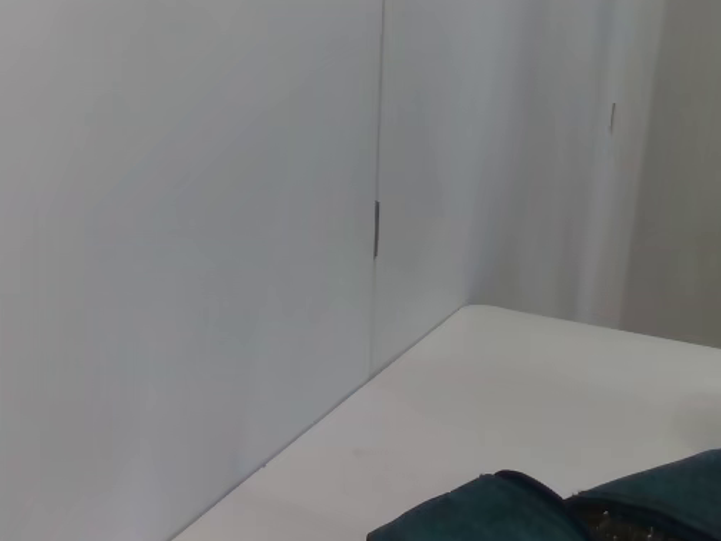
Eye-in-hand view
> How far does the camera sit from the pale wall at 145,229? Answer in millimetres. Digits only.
417
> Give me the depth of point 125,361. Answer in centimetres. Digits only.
42.5
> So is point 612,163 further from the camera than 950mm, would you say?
yes
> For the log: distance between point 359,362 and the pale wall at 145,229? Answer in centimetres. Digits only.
29.5
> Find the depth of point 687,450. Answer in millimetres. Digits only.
640
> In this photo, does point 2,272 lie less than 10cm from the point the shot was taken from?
no
